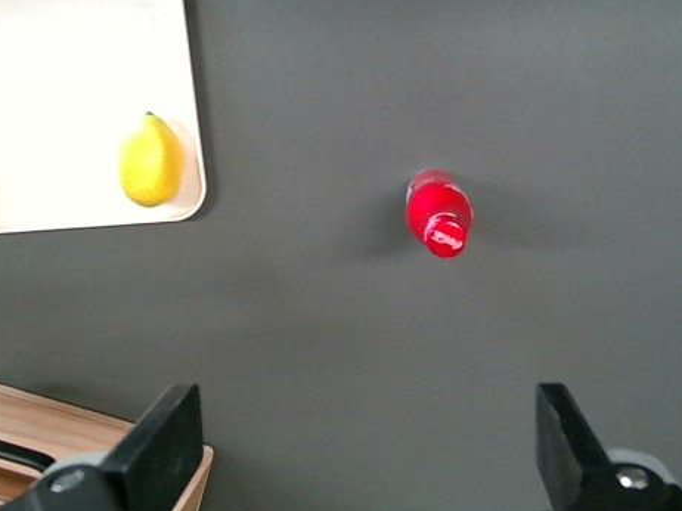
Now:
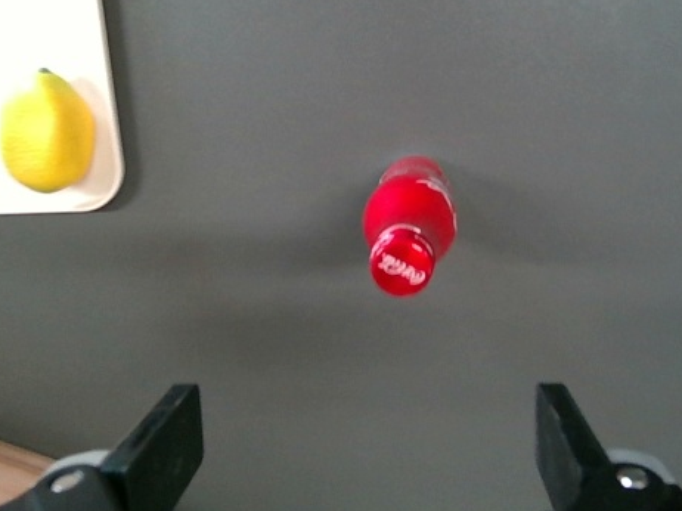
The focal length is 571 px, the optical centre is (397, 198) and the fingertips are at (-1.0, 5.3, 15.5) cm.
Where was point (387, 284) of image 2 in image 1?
[437, 250]
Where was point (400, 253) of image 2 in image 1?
[445, 231]
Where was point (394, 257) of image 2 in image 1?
[442, 233]
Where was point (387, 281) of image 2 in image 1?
[438, 247]
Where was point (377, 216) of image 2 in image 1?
[422, 210]
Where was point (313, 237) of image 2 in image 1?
[354, 234]
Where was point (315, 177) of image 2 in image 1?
[355, 188]
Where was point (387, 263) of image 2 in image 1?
[437, 236]
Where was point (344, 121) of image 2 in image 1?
[377, 145]
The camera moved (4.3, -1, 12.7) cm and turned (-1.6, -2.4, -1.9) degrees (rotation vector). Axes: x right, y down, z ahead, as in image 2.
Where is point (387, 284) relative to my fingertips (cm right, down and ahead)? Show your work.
In image 1: (437, 250)
Lens distortion: small
Without the rotation = (437, 250) rotated by (1.6, 2.4, 1.9) degrees = (460, 236)
Shift in x = 460 - 387 = 73 px
Pixels from centre = 460 - 397 = 63 px
Depth = (focal length · move right - pixels from centre · move ahead) / shift = (571 · 4.3 - 63 · 12.7) / 73 = (2455.3 - 800.1) / 73 = 1655.2 / 73 = 22.7 cm
Right of the camera = (x - centre x) · depth / focal length = (387 - 397) · 22.7 / 571 = -0.4 cm
Down from the camera = (y - centre y) · depth / focal length = (284 - 198) · 22.7 / 571 = 3.4 cm
Offset = (right, down, depth) - fingertips = (-0.4, 3.4, 22.7) - (-1.0, 5.3, 15.5) = (0.6, -1.9, 7.2) cm
Between the fingers? no
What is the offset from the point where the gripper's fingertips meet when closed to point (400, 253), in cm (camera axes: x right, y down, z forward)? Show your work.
In image 1: (445, 231)
Lens distortion: small
Without the rotation = (445, 231) rotated by (1.6, 2.4, 1.9) degrees = (468, 217)
Shift in x = 468 - 400 = 68 px
Pixels from centre = 468 - 397 = 71 px
Depth = (focal length · move right - pixels from centre · move ahead) / shift = (571 · 4.3 - 71 · 12.7) / 68 = (2455.3 - 901.7) / 68 = 1553.6 / 68 = 22.8 cm
Right of the camera = (x - centre x) · depth / focal length = (400 - 397) · 22.8 / 571 = 0.1 cm
Down from the camera = (y - centre y) · depth / focal length = (253 - 198) · 22.8 / 571 = 2.2 cm
Offset = (right, down, depth) - fingertips = (0.1, 2.2, 22.8) - (-1.0, 5.3, 15.5) = (1.1, -3.1, 7.3) cm
Between the fingers? no
